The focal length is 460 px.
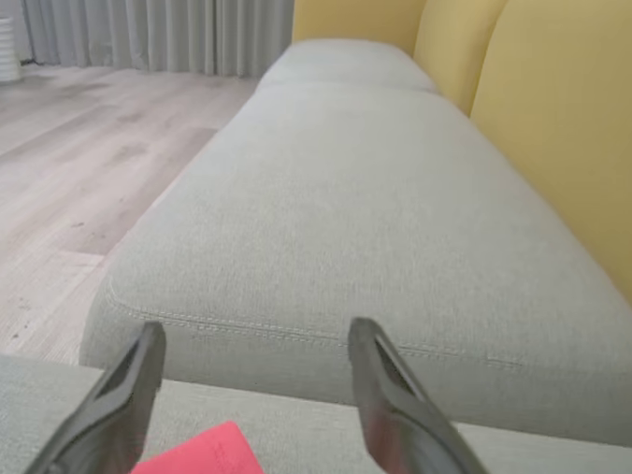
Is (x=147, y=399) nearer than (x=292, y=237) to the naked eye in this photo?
Yes

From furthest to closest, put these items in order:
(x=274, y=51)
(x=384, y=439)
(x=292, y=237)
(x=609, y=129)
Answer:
(x=274, y=51), (x=609, y=129), (x=292, y=237), (x=384, y=439)

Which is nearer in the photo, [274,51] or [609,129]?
[609,129]

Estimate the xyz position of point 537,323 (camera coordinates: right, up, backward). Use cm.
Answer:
(19.2, -7.7, -42.5)

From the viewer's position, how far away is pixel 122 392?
78mm

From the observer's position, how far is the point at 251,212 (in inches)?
20.99

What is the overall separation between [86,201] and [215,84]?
1924 millimetres

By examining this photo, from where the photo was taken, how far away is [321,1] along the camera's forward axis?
2.40 metres

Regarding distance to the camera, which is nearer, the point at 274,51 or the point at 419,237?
the point at 419,237

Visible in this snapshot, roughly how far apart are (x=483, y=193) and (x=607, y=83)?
0.22 meters

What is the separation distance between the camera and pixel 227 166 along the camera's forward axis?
0.67 meters

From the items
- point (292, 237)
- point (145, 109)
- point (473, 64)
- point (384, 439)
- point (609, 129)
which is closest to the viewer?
point (384, 439)

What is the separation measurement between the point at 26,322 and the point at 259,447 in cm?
81.2

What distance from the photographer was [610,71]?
688mm

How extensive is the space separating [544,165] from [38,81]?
10.037 feet

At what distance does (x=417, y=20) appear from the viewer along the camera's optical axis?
2.35 meters

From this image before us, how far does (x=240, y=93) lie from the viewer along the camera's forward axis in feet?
9.32

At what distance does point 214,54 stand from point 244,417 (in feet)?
11.30

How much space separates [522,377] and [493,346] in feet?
0.11

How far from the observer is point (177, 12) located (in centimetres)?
323.9

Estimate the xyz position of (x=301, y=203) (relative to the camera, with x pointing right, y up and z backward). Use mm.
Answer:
(-18, 39, -558)

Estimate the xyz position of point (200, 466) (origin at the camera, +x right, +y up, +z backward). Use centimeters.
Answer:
(-5.2, -10.4, -19.3)

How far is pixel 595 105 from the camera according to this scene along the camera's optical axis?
2.320 feet
